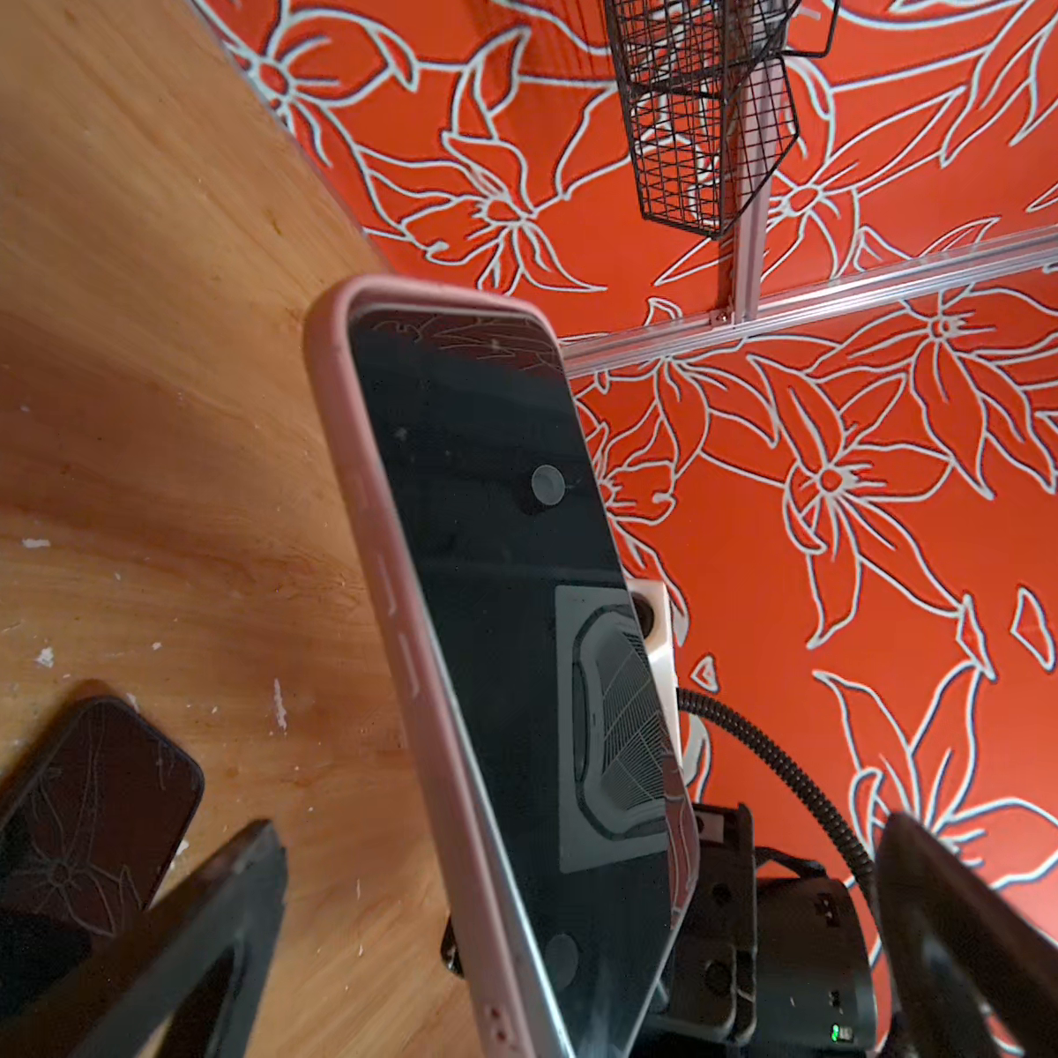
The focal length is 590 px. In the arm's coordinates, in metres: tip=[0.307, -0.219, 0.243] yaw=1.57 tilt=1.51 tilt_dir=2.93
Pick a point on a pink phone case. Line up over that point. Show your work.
Pink phone case: at (507, 982)
Where the gripper would land: (472, 865)
Error right in the picture: about 0.022 m
Error up in the picture: about -0.009 m
Picture right, in the arm's axes = (cos(yaw), sin(yaw)) = (cos(1.57), sin(1.57)) = (0.001, 1.000)
Picture up, in the arm's axes = (-sin(yaw), cos(yaw)) = (-1.000, 0.001)
Move = error right * picture right + error up * picture up = 0.022 * (0.001, 1.000) + (-0.009) * (-1.000, 0.001) = (0.009, 0.022) m
New position = tip + move = (0.307, -0.219) + (0.009, 0.022) = (0.316, -0.197) m
Distance to move = sqrt(0.009^2 + 0.022^2) = 0.024 m
Already lined up (within 0.02 m)? 0.024 >= 0.02, so no
